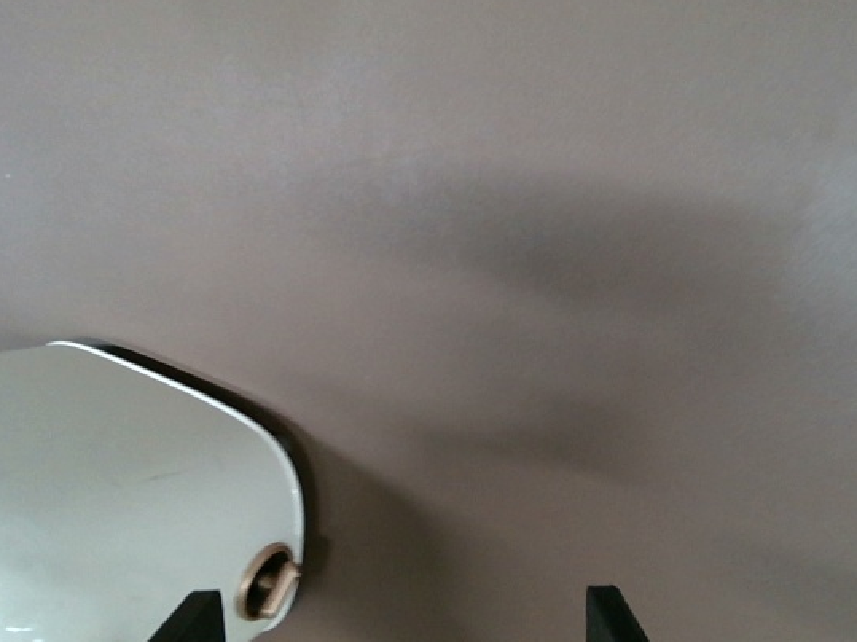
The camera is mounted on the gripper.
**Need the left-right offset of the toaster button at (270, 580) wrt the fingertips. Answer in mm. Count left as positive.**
+81

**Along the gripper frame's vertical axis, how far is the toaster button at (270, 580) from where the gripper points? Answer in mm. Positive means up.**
-68

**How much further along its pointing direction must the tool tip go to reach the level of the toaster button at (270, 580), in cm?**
14

